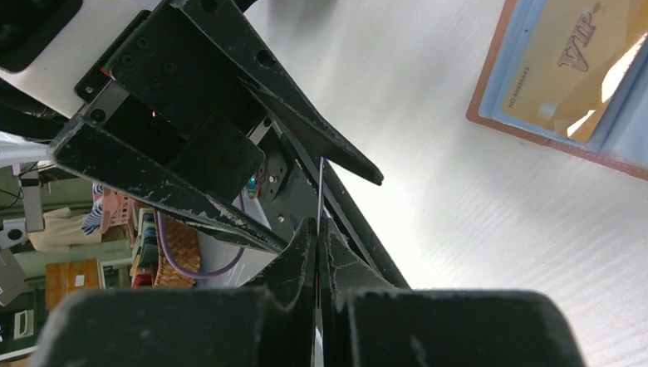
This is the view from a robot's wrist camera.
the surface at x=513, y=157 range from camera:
234 millimetres
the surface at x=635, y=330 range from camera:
188 millimetres
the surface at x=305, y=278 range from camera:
84 millimetres
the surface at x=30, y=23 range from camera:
134 millimetres
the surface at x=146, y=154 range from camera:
164 millimetres
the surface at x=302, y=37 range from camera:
422 millimetres
